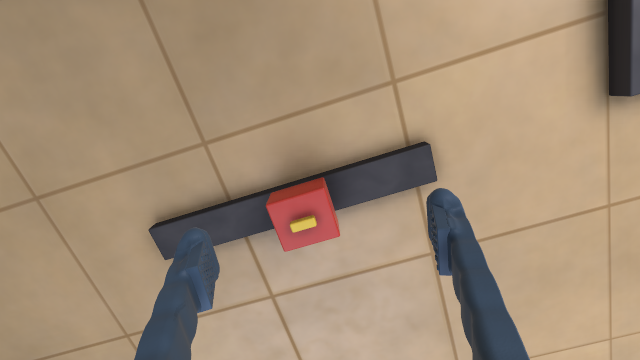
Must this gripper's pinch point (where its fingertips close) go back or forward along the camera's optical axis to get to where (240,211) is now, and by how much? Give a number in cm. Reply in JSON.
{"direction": "forward", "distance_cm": 16.6}

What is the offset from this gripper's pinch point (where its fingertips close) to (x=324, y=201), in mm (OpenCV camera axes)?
(5, -10, 107)

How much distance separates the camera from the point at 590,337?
42.4cm

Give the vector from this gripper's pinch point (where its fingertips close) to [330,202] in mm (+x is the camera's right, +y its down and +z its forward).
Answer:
(11, -8, 120)

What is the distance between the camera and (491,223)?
367 millimetres

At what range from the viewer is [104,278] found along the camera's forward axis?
0.39m

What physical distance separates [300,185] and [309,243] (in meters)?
0.06

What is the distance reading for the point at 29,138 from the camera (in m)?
0.33

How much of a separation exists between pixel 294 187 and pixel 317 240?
0.06 m

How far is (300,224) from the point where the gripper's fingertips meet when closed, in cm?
10.6

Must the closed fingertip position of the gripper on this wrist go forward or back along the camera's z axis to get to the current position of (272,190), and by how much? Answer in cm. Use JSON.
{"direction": "forward", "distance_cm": 16.3}

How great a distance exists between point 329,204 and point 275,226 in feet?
0.19

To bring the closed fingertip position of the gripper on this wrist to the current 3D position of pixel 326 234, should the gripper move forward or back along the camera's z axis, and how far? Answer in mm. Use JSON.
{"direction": "forward", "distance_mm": 117}

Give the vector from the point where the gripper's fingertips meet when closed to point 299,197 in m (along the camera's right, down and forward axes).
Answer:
(-0.019, -0.014, 0.105)

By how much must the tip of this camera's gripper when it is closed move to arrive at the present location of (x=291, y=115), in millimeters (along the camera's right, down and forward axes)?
(-31, -102, 151)

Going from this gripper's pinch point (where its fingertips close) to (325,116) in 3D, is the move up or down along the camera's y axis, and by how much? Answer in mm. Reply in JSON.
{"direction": "up", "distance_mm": 101}

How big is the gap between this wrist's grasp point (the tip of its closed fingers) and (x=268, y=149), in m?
0.18

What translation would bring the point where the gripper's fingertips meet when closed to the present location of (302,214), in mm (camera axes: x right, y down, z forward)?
(-17, 3, 111)

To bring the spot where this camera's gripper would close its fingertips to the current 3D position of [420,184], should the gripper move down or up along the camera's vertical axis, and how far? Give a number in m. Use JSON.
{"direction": "up", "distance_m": 0.026}

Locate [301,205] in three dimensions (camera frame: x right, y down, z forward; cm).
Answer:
(-1.8, 2.4, 28.2)
